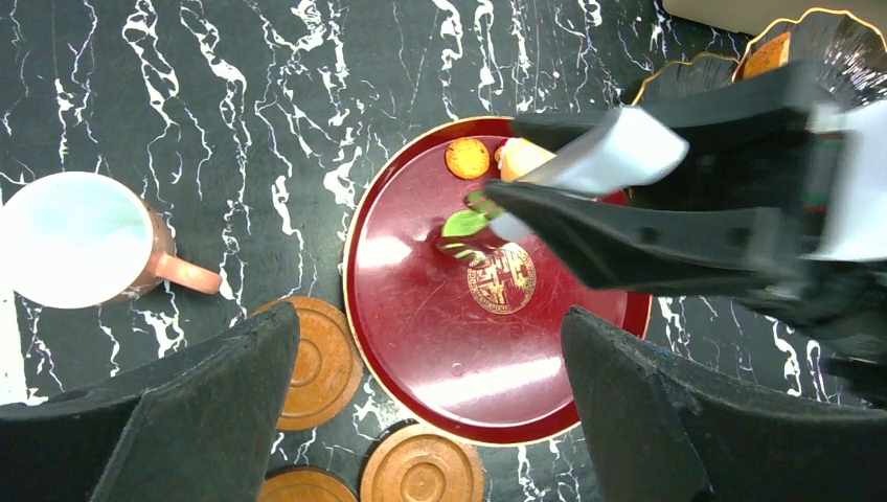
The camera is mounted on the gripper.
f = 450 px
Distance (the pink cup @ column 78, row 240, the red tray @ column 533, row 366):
383 millimeters
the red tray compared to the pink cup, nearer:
the pink cup
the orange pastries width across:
47 millimeters
